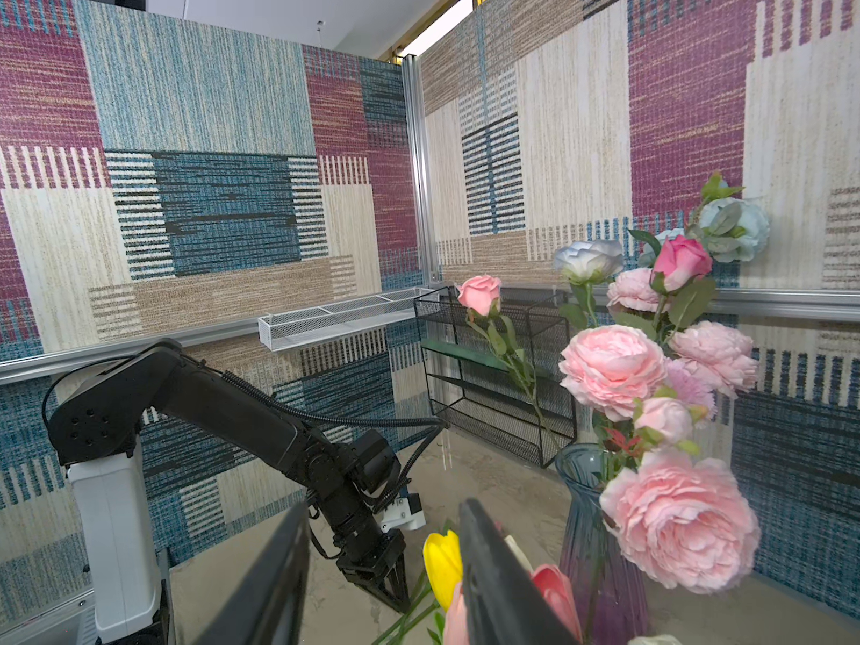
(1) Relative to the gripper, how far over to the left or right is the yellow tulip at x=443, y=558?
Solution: right 3.5 cm
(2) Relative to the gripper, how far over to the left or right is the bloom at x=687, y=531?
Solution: right 17.3 cm
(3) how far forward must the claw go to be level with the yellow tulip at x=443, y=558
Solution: approx. 7.9 cm
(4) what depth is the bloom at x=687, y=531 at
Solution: approx. 20.9 cm
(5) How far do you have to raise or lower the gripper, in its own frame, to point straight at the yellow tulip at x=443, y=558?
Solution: down 14.0 cm
